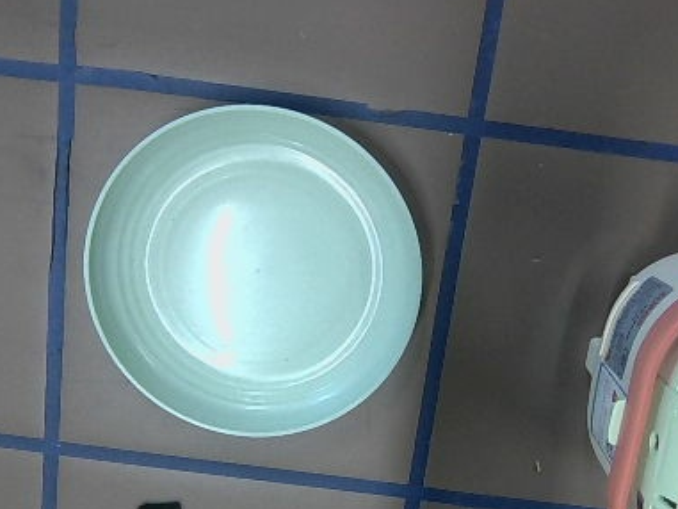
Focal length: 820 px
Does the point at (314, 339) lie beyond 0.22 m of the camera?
Yes.
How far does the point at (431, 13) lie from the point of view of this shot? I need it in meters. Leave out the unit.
0.492
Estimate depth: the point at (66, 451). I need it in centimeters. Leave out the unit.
53.1
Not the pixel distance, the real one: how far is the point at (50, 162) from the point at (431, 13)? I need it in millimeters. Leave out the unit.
245
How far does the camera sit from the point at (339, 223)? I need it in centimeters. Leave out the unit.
50.4
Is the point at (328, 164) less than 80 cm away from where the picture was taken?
Yes.
